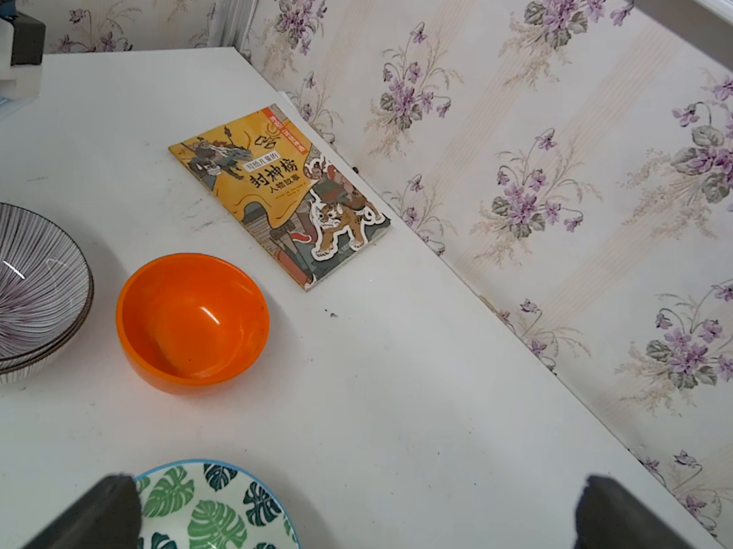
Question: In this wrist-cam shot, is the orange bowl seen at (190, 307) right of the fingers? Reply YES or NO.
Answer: NO

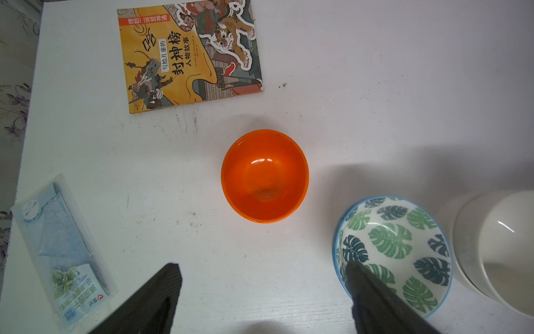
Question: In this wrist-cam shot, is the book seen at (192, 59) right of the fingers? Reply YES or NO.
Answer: NO

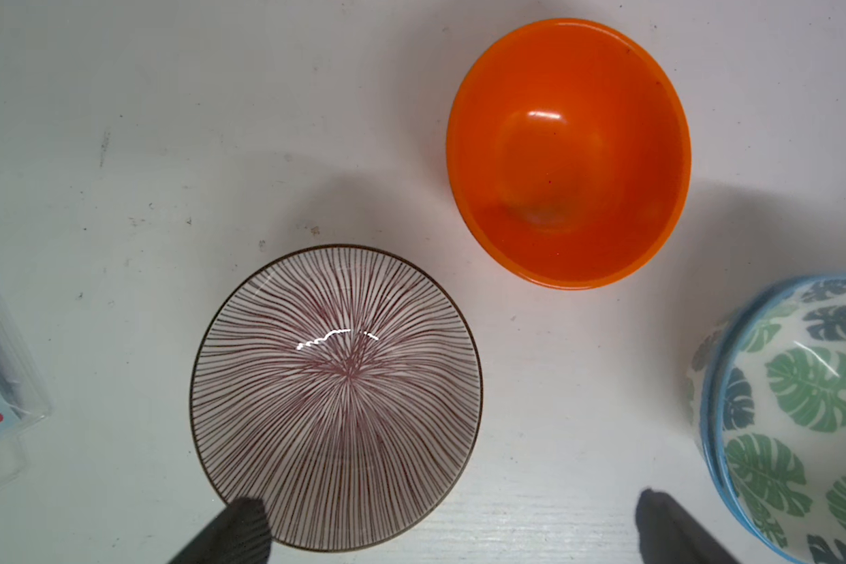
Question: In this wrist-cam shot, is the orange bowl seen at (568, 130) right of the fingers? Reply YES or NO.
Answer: YES

